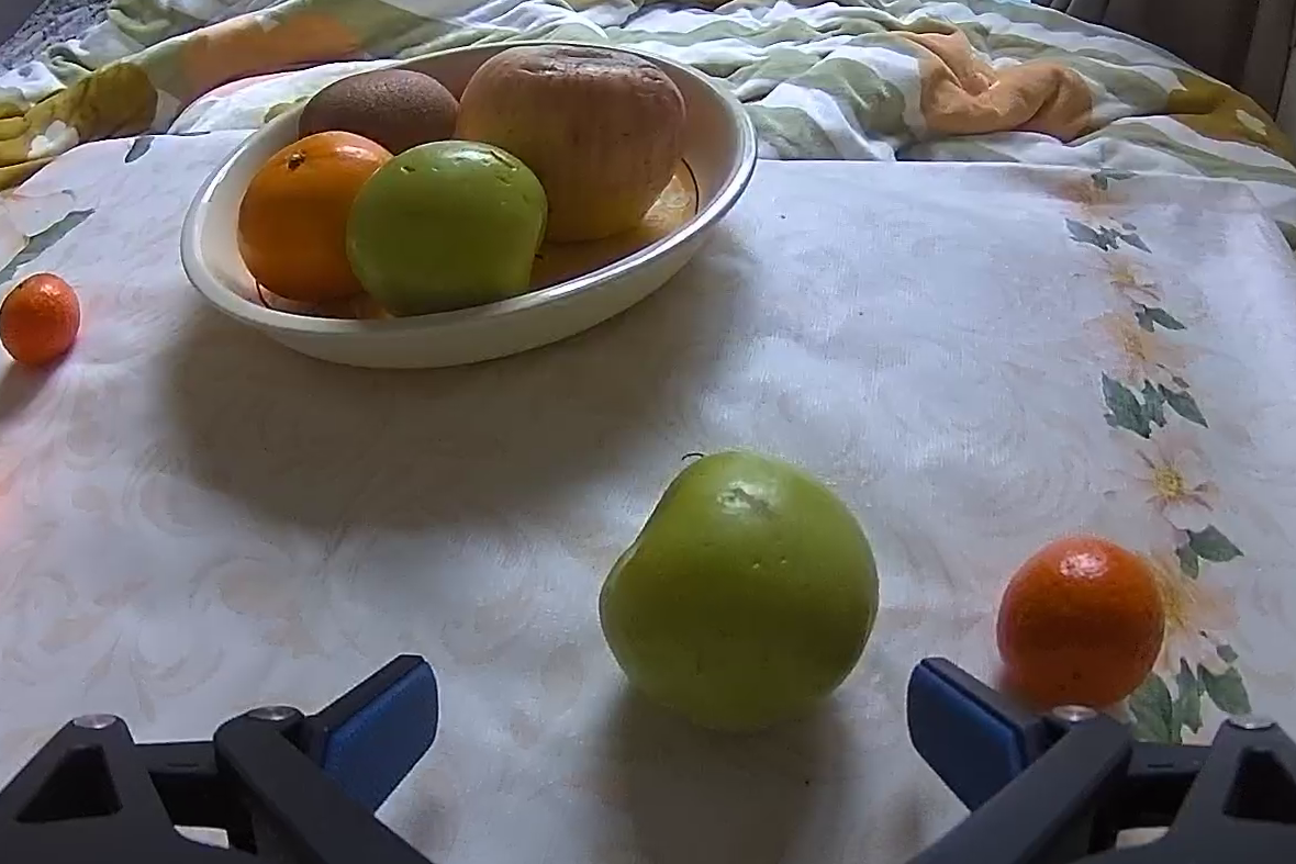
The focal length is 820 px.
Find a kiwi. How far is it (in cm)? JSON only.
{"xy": [390, 108], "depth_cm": 27.0}
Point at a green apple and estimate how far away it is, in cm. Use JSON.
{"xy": [738, 608], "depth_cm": 13.4}
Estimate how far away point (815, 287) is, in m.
0.254
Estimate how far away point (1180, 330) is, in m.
0.240
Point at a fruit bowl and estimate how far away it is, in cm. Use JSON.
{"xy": [567, 305], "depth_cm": 20.7}
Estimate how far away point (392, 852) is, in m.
0.064
